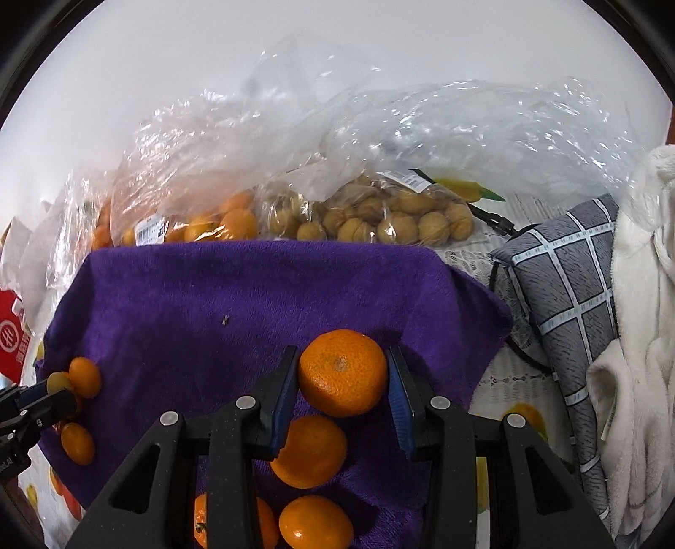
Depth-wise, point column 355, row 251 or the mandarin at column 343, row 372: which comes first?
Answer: The mandarin at column 343, row 372 is in front.
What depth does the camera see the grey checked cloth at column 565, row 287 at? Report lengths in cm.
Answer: 10.8 cm or so.
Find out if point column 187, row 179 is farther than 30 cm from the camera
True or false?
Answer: false
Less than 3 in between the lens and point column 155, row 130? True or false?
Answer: false
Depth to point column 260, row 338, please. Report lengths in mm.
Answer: Close to 147 mm.
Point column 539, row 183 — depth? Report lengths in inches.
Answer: About 5.3 in.
